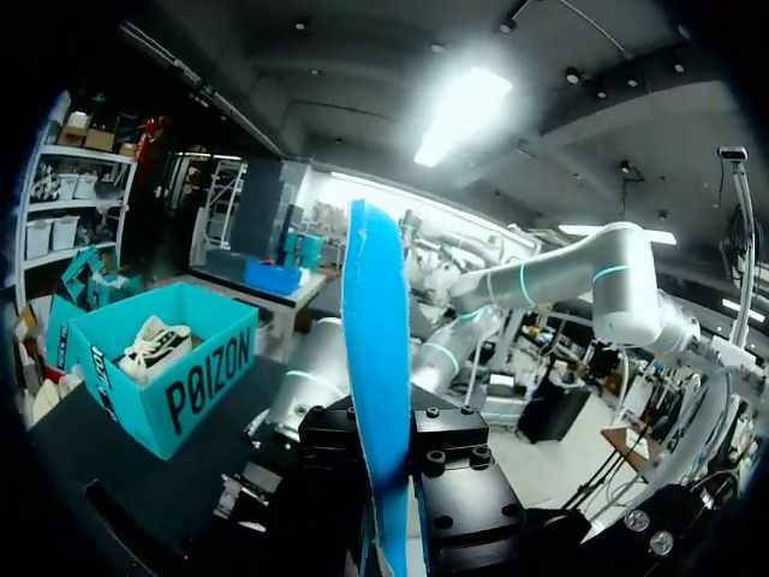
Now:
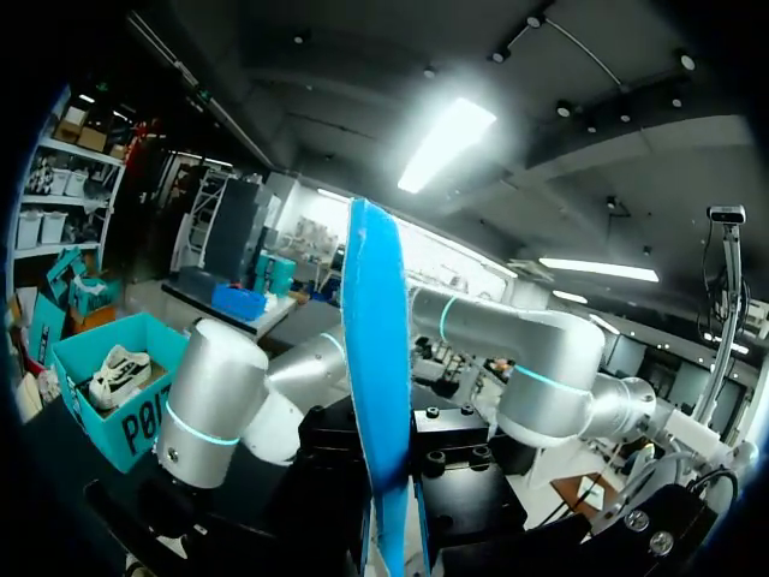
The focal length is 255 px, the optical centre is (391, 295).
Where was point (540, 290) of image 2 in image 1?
hidden
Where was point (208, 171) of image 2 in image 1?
[219, 164]
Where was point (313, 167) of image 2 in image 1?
[324, 152]
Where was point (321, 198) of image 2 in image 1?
[335, 181]
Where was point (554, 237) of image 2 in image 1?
[571, 204]
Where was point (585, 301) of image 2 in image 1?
hidden
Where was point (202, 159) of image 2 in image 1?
[210, 156]
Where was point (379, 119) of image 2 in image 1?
[389, 97]
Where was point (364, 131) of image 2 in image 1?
[375, 111]
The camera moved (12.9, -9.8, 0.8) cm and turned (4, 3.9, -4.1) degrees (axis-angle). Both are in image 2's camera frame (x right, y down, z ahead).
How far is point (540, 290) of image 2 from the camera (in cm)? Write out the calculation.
Match in image 1: hidden, so can't triangulate
Estimated depth ≈ 483.3 cm
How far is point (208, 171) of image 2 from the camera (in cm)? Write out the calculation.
Match in image 1: (219, 164)
Lens distortion: too large to triangulate
Estimated depth ≈ 303.9 cm
